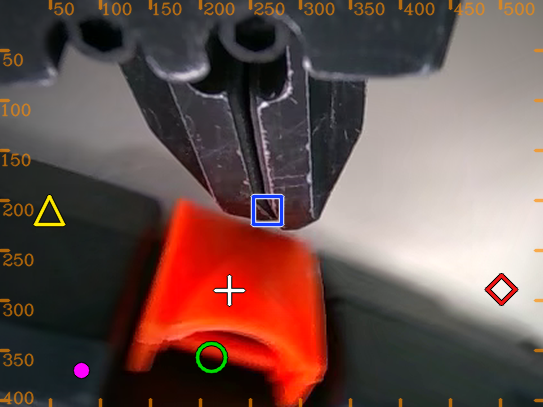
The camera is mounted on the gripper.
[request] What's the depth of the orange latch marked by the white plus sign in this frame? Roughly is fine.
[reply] It's 8cm away.
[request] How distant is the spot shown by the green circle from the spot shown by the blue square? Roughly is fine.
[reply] Just about 3cm.
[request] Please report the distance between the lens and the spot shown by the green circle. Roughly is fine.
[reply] Maybe 8cm.
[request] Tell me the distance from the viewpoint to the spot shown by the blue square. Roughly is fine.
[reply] Roughly 9cm from the viewpoint.
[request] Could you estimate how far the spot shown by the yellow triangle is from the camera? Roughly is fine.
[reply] That's 9cm.
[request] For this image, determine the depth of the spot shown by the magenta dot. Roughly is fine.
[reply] Its depth is about 7cm.
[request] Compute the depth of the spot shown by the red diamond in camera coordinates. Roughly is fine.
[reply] It's 14cm away.
